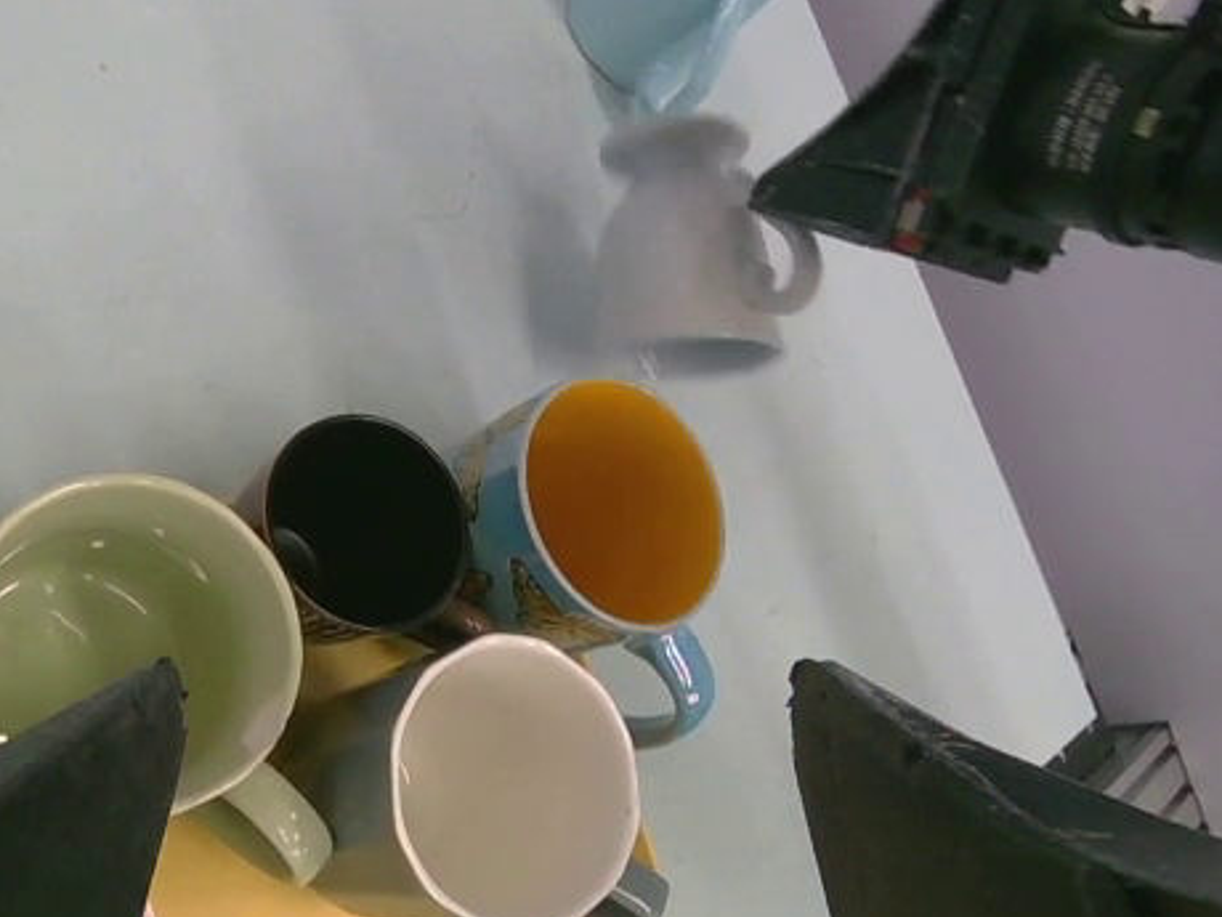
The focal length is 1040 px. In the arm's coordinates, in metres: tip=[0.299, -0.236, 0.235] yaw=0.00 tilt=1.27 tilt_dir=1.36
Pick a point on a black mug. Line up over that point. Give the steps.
Black mug: pixel (354, 503)
Where the gripper would land: (99, 805)
Error right in the picture ~ 0.055 m
Error up in the picture ~ 0.093 m
Picture right, in the arm's axes = (cos(yaw), sin(yaw)) = (cos(0.00), sin(0.00)) = (1.000, 0.000)
Picture up, in the arm's axes = (-sin(yaw), cos(yaw)) = (0.000, 1.000)
Move = error right * picture right + error up * picture up = 0.055 * (1.000, 0.000) + 0.093 * (0.000, 1.000) = (0.055, 0.093) m
Goal = tip + move = (0.299, -0.236) + (0.055, 0.093) = (0.354, -0.143) m
Distance to move = sqrt(0.055**2 + 0.093**2) = 0.108 m
Lined up to begin with (within 0.02 m)? 0.108 >= 0.02, so no
